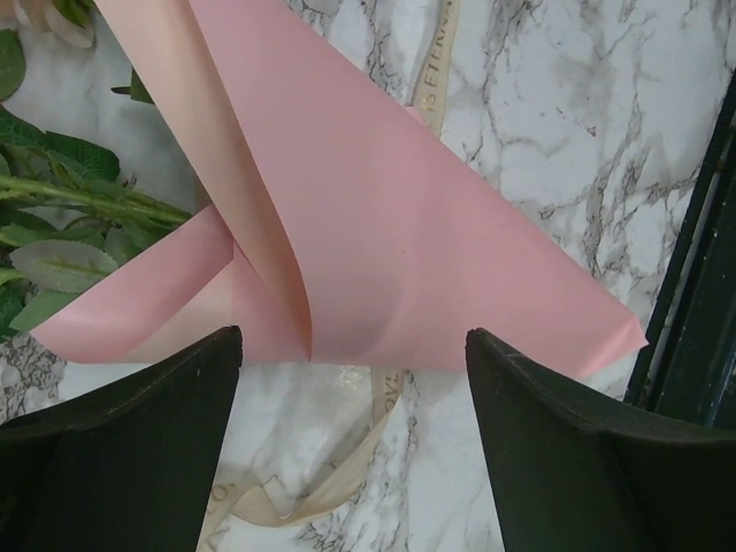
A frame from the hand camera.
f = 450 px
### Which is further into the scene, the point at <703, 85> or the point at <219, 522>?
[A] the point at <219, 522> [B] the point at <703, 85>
B

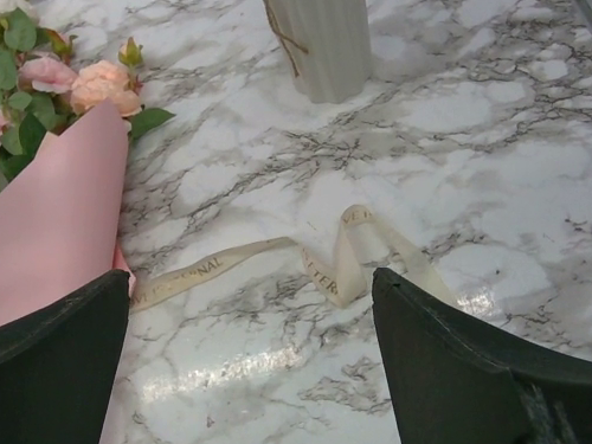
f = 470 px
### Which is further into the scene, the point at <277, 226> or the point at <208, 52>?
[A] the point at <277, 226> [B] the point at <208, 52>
B

